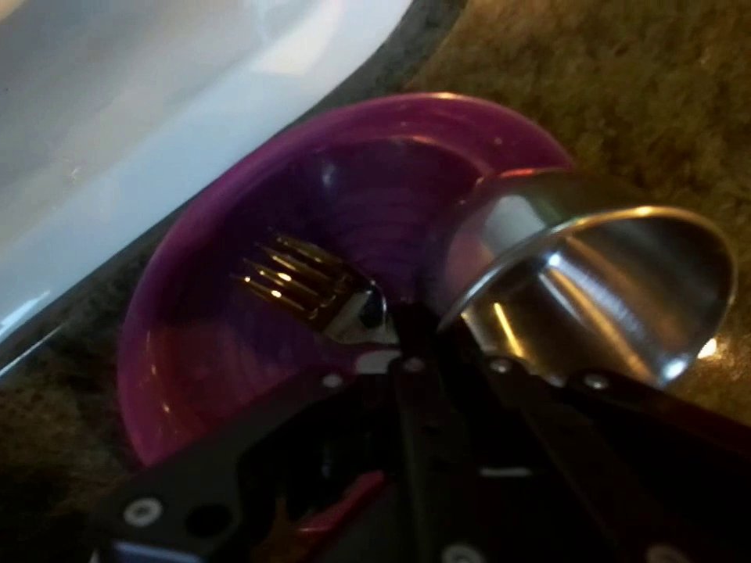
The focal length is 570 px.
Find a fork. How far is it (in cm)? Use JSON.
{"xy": [321, 292], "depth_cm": 19.2}
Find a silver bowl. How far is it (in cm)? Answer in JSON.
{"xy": [594, 282], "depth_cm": 18.8}
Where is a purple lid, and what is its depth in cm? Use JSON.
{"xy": [391, 188], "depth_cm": 20.5}
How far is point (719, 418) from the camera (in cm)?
10.9
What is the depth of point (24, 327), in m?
0.196
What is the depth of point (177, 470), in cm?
9.3
